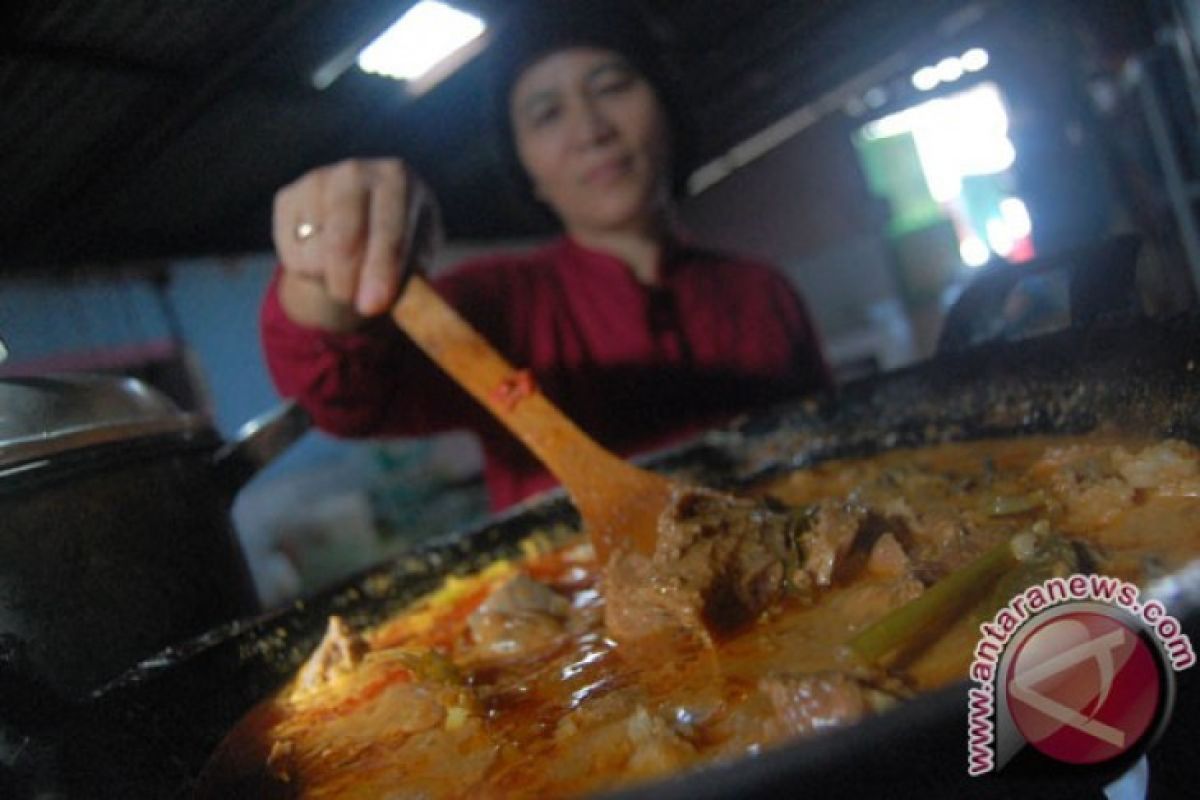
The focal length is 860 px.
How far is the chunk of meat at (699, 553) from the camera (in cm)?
40.3
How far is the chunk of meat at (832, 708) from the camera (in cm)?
26.2
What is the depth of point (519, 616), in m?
0.444
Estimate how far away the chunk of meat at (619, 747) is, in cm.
29.9
